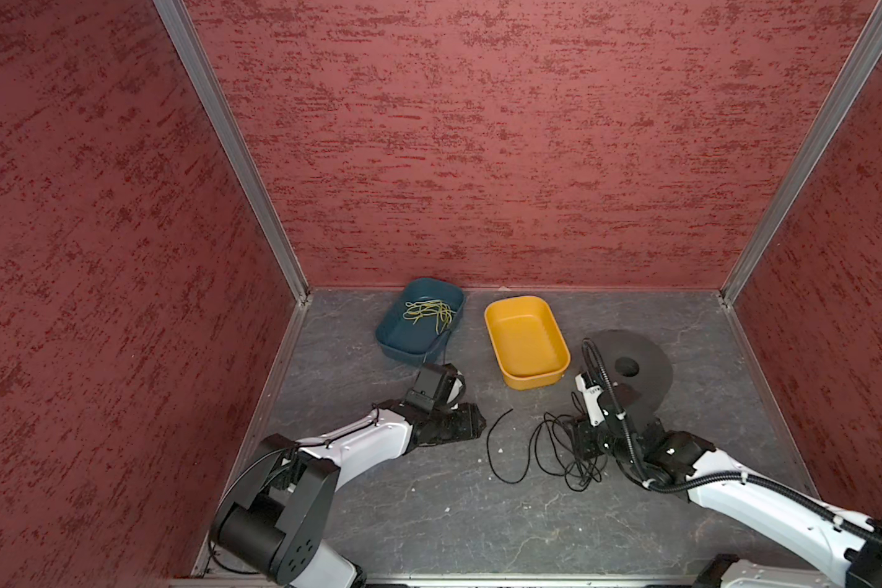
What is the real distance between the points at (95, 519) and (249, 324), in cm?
48.7
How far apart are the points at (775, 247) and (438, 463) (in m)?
0.94
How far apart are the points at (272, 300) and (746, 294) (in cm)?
124.6
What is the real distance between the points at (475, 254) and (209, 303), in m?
0.61
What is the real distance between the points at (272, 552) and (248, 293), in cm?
74.5
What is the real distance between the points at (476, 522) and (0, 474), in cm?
66.1
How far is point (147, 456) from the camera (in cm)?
72.9
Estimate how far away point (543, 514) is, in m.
0.86
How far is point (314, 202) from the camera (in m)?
1.07
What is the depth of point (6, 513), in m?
0.52
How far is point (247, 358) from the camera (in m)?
1.03
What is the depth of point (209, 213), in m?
0.88
